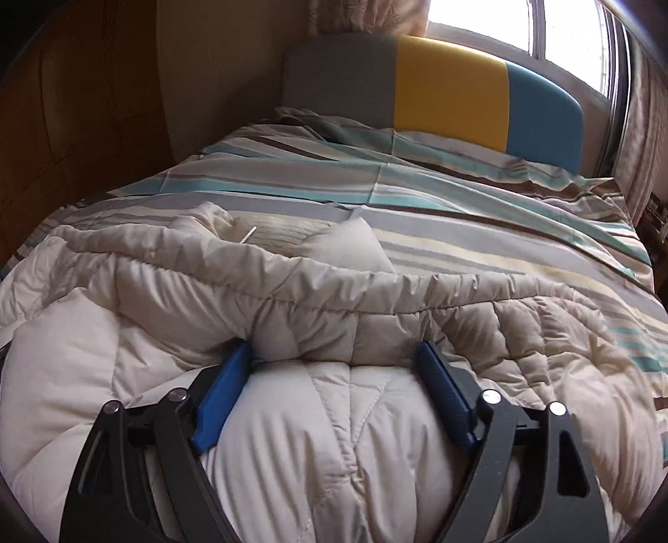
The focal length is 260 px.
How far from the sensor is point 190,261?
100 mm

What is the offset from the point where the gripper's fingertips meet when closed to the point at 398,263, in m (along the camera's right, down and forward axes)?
(0.054, -0.051, 0.083)

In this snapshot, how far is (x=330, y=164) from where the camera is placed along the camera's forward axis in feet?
1.416

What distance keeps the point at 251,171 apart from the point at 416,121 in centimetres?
53.4

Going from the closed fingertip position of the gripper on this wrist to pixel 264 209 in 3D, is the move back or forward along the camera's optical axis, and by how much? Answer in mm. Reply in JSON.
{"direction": "forward", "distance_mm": 147}

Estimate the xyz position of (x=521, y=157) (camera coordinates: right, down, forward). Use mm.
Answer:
(620, -405, 605)

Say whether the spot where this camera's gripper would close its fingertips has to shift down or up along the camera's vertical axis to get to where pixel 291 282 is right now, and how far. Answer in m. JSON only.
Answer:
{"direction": "up", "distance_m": 0.035}

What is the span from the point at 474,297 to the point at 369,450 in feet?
0.274

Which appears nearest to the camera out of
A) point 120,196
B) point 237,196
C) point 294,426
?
point 294,426

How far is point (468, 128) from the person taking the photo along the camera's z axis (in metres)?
0.610

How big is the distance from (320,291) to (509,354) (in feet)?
0.323

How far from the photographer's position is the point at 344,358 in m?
0.106

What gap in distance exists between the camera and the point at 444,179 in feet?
1.362

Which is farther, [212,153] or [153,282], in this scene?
[212,153]

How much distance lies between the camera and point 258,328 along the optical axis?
0.105 m

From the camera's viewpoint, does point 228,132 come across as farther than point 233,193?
Yes

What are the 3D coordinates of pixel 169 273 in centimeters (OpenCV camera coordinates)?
(-7.4, -0.3, 9.9)

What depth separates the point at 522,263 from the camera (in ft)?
0.689

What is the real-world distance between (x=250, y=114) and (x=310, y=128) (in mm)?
651

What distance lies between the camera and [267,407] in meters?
0.079

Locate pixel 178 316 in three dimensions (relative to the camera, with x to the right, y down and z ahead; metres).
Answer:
(-0.068, 0.016, 0.096)

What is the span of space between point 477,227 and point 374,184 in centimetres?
20.7

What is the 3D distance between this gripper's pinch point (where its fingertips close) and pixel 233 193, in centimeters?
27.2

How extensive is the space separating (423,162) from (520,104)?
1.491 ft

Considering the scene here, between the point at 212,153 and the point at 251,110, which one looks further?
the point at 251,110

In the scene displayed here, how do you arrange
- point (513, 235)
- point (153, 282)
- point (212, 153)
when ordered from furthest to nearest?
1. point (212, 153)
2. point (513, 235)
3. point (153, 282)

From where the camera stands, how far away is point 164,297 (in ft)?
0.313
